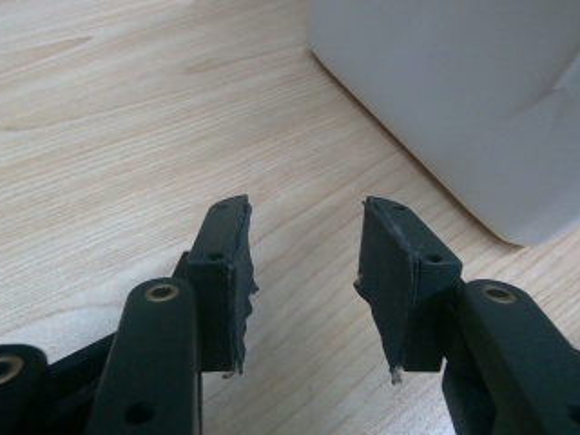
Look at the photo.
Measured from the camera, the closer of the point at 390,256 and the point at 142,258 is the point at 390,256.
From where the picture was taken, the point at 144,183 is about 0.165 m away.
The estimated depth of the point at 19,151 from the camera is 0.169 m.
